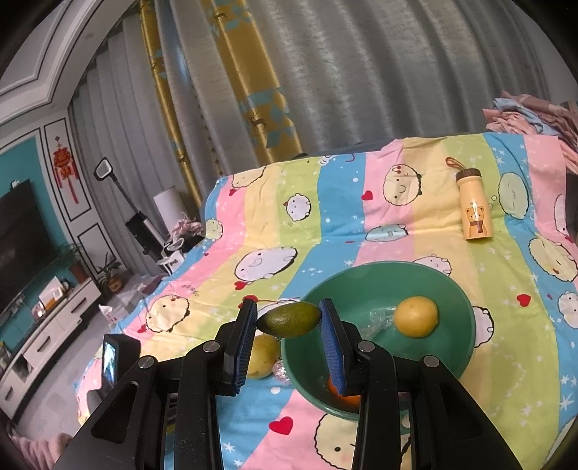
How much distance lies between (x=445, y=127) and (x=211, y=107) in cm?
111.1

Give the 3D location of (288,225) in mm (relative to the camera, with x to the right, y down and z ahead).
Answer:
(2, -62, 622)

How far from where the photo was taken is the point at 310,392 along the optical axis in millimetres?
166

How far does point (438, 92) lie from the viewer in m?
0.577

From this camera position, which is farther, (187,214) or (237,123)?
(187,214)

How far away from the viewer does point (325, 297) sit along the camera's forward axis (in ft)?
0.942

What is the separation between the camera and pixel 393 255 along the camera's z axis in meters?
0.401

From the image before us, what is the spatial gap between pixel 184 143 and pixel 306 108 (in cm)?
71.9

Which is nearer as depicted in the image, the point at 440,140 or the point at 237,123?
the point at 440,140

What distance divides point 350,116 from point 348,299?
31.55 inches

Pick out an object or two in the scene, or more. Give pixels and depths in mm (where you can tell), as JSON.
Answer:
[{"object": "yellow bottle", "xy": [473, 206], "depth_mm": 311}, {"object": "yellow lemon", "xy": [415, 316], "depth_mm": 221}, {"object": "green bowl", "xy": [365, 278], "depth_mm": 290}, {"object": "green mango", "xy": [289, 319], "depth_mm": 108}, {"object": "orange", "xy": [348, 400], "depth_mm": 172}, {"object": "TV stand", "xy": [43, 325]}]

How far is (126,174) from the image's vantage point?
1.391 metres

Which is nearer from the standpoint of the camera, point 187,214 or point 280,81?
point 280,81

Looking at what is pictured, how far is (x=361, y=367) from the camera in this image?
0.230 feet

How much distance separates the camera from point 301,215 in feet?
1.960

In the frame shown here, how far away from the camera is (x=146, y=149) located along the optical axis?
1.215m

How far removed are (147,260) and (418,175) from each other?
6.900ft

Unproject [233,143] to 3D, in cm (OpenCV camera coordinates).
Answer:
(-28.1, -53.6, 104.6)
